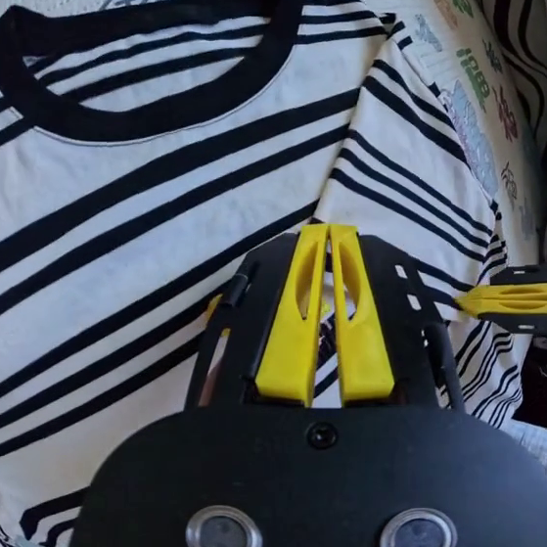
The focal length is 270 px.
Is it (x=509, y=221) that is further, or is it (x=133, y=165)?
(x=509, y=221)

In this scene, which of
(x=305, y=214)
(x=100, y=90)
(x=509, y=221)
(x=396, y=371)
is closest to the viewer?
(x=396, y=371)

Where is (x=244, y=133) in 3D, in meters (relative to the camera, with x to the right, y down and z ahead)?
(-0.018, -0.075, 0.138)

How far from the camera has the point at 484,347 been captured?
273 millimetres

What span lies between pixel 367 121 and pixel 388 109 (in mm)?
28

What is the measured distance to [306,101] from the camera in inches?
5.83

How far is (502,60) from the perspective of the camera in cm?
31.6

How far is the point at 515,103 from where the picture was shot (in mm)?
336

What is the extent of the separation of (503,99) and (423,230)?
41.2 centimetres

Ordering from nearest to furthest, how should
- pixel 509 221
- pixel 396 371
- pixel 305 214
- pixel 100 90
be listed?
pixel 396 371 → pixel 100 90 → pixel 305 214 → pixel 509 221

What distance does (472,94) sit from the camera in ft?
0.811

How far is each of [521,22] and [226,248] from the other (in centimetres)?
69.1

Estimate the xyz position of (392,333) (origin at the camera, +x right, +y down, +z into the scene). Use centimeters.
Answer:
(3.3, 1.8, 7.3)

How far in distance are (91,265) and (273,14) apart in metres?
0.182

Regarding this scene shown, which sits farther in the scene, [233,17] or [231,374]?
[233,17]

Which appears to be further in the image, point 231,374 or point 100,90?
point 100,90

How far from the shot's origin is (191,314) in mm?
141

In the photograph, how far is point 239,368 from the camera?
0.240 feet

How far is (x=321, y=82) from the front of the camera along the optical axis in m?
0.150

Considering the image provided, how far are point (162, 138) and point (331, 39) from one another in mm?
140

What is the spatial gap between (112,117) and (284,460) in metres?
0.150

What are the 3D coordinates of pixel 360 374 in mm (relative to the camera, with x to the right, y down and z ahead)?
(21, 27, 67)

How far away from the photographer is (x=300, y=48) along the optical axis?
140 millimetres
